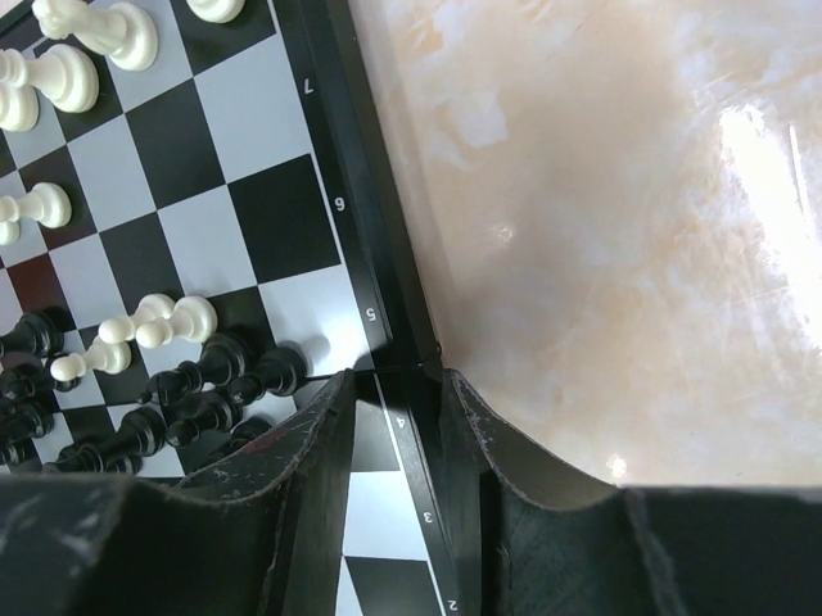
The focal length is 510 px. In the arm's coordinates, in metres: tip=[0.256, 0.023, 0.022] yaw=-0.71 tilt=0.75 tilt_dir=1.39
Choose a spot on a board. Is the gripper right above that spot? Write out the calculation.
Board: pixel (201, 173)
Where the gripper would land: (400, 379)
Offset right in the image ≈ -0.069 m
Offset up in the image ≈ 0.059 m
Image right, in the arm's axes = (cos(yaw), sin(yaw)) = (cos(-0.71), sin(-0.71)) = (0.758, -0.652)
Image up, in the arm's axes = (-sin(yaw), cos(yaw)) = (0.652, 0.758)
Move = offset right × image right + offset up × image up = -0.069 × (0.758, -0.652) + 0.059 × (0.652, 0.758) = (-0.014, 0.090) m
Goal = tip + move = (0.256, 0.023) + (-0.014, 0.090) = (0.242, 0.113) m
Distance to move = √((-0.014)² + 0.090²) = 0.091 m
Lined up (within 0.02 m)? 0.091 ≥ 0.02, so no
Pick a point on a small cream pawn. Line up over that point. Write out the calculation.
Small cream pawn: pixel (109, 358)
Where the gripper would land: (400, 379)
Offset right in the image ≈ -0.116 m
Offset up in the image ≈ -0.009 m (measured parallel to the ground, though from here the point appears above the landing spot)
Image right, in the arm's axes = (cos(yaw), sin(yaw)) = (cos(-0.71), sin(-0.71)) = (0.758, -0.652)
Image up, in the arm's axes = (-sin(yaw), cos(yaw)) = (0.652, 0.758)
Move = offset right × image right + offset up × image up = -0.116 × (0.758, -0.652) + (-0.009) × (0.652, 0.758) = (-0.094, 0.069) m
Goal = tip + move = (0.256, 0.023) + (-0.094, 0.069) = (0.162, 0.092) m
Distance to move = √((-0.094)² + 0.069²) = 0.117 m
Lined up to begin with (within 0.02 m)? 0.117 ≥ 0.02, so no
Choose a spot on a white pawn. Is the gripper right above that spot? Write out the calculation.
White pawn: pixel (193, 321)
Where the gripper would land: (400, 379)
Offset right in the image ≈ -0.074 m
Offset up in the image ≈ 0.011 m
Image right, in the arm's axes = (cos(yaw), sin(yaw)) = (cos(-0.71), sin(-0.71)) = (0.758, -0.652)
Image up, in the arm's axes = (-sin(yaw), cos(yaw)) = (0.652, 0.758)
Move = offset right × image right + offset up × image up = -0.074 × (0.758, -0.652) + 0.011 × (0.652, 0.758) = (-0.049, 0.057) m
Goal = tip + move = (0.256, 0.023) + (-0.049, 0.057) = (0.207, 0.080) m
Distance to move = √((-0.049)² + 0.057²) = 0.075 m
Lined up (within 0.02 m)? 0.075 ≥ 0.02, so no
